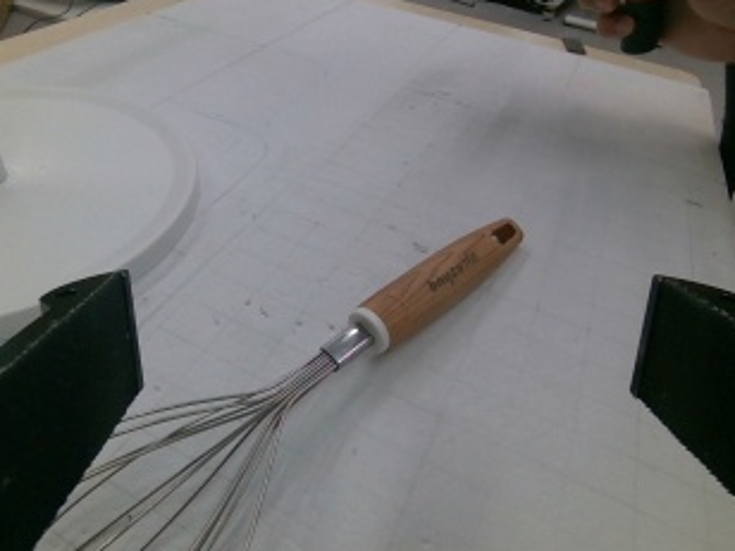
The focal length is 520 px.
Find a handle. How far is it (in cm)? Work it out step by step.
Location: (414, 301)
Opposite edges: (427, 261), (454, 303)
Size in pixels = sqrt((454 - 427)^2 + (303 - 261)^2) = 50 px
Physical size ≈ 2.2 cm
Depth = focal length * physical size / size in pixels = 520 * 2.2 / 50 = 22.9 cm
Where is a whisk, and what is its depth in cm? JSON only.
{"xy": [227, 473], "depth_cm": 17.5}
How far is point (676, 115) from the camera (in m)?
0.439
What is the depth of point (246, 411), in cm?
19.3
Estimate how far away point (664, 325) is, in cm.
8.7
